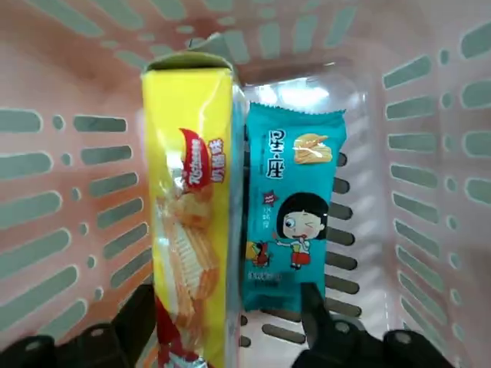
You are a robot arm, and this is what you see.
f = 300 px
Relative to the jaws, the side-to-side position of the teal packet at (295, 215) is four centimetres right.
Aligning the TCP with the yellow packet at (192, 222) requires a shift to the left.
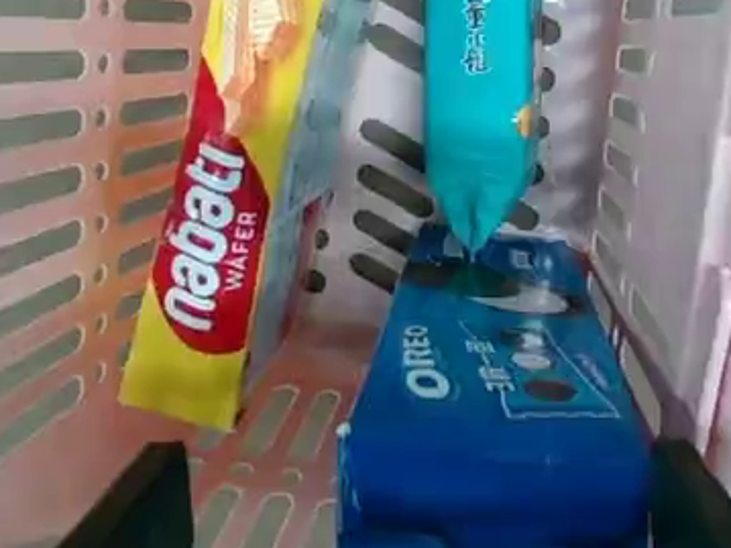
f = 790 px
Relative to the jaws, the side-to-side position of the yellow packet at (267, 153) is five centimetres left.
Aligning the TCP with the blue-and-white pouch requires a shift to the right.
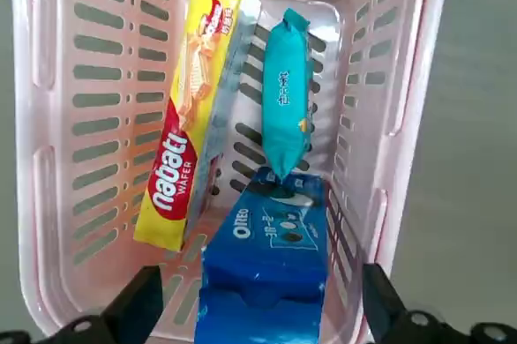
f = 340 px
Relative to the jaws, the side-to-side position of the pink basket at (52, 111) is twelve centimetres left.
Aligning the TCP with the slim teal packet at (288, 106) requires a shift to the right.
